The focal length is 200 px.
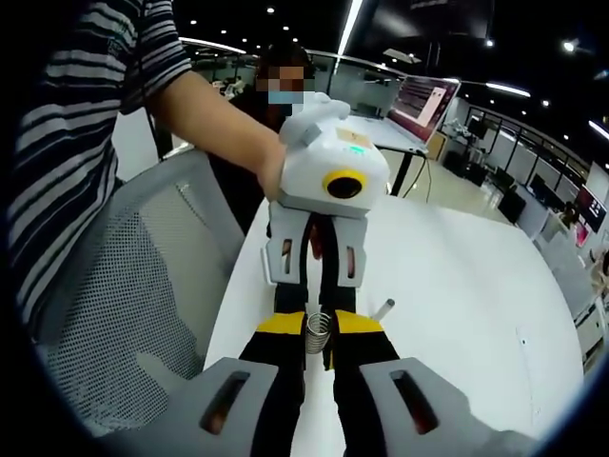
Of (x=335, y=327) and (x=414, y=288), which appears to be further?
(x=414, y=288)

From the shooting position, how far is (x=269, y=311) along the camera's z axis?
0.24 metres

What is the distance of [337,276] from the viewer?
0.15m

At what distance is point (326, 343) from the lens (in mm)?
122

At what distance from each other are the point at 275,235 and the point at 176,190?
0.17m

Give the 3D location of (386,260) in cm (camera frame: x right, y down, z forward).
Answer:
(13.8, 6.4, 35.2)

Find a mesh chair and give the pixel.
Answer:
(144,315)

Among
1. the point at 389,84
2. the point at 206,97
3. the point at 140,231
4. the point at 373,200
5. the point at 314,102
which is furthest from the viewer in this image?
the point at 389,84

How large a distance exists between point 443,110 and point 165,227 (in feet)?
2.16

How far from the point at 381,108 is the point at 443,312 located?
16.842ft

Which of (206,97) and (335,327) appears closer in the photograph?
(335,327)

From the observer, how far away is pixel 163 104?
0.18 m

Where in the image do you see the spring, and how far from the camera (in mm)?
[318, 333], 111 mm

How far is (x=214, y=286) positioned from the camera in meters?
0.26

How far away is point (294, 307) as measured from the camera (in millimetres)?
133

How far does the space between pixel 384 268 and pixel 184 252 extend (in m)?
0.32

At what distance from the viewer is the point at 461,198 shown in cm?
277.1

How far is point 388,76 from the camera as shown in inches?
145.97

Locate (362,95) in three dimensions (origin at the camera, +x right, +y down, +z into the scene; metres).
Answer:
(1.198, -3.142, 4.031)
